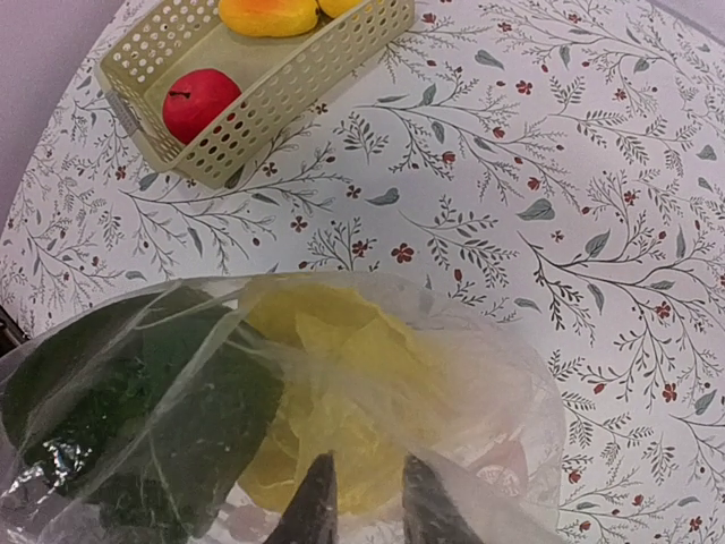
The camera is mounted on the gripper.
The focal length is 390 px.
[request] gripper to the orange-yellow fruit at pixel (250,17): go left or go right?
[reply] Left!
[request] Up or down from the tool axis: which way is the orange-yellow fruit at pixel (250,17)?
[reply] Shift up.
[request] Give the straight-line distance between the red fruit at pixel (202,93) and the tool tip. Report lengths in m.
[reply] Around 0.316 meters, I'd say.
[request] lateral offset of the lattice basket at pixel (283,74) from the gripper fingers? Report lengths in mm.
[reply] From here, 65 millimeters to the left.
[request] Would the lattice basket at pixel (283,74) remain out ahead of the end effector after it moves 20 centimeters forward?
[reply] Yes.
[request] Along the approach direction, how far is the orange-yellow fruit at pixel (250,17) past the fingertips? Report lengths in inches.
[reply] 13.5 inches in the pointing direction.
